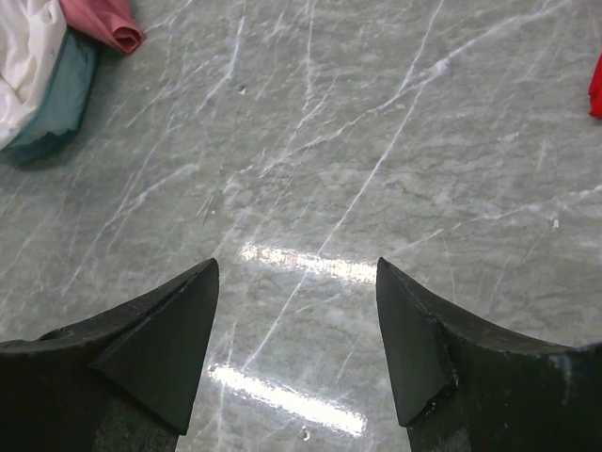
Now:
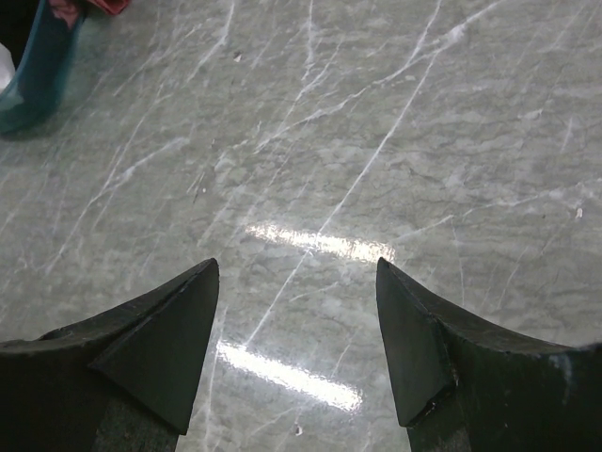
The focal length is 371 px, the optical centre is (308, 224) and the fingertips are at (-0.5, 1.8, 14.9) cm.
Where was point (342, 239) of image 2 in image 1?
[342, 253]
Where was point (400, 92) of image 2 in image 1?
[391, 120]
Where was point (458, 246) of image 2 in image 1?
[449, 257]
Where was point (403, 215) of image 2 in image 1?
[397, 230]
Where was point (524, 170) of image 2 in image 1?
[505, 187]
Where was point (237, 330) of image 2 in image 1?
[246, 341]
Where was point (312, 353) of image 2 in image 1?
[318, 361]
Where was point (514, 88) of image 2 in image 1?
[494, 114]
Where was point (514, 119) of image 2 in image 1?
[494, 141]
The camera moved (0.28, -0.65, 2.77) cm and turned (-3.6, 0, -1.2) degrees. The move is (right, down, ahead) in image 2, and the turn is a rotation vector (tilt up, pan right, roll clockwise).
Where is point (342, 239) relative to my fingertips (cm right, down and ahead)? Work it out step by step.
Match in image 1: (342, 253)
Lens distortion: small
With the camera's turn undone = (342, 253) rotated by (3.6, 0, 1.2) degrees = (342, 230)
Parallax in y = 230 - 239 = -9 px, too small to triangulate
Estimated depth ≈ 31.7 cm
Right of the camera = (x - centre x) × depth / focal length = (342 - 308) × 31.7 / 371 = 2.9 cm
Down from the camera = (y - centre y) × depth / focal length = (239 - 224) × 31.7 / 371 = 1.3 cm
From the fingertips = (right, down, depth) - fingertips = (2.9, 1.3, 31.7) - (-0.5, 1.8, 14.9) = (3.4, -0.5, 16.8) cm
If I closed now, would that point be between the fingertips? no
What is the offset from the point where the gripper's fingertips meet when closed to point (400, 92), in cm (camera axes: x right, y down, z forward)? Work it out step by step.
Match in image 1: (391, 120)
Lens distortion: small
With the camera's turn undone = (391, 120) rotated by (3.6, 0, 1.2) degrees = (395, 96)
Parallax in x = 395 - 400 = -5 px, too small to triangulate
Estimated depth ≈ 33.1 cm
Right of the camera = (x - centre x) × depth / focal length = (400 - 308) × 33.1 / 371 = 8.2 cm
Down from the camera = (y - centre y) × depth / focal length = (92 - 224) × 33.1 / 371 = -11.8 cm
From the fingertips = (right, down, depth) - fingertips = (8.2, -11.8, 33.1) - (-0.5, 1.8, 14.9) = (8.7, -13.6, 18.2) cm
If I closed now, would that point be between the fingertips? no
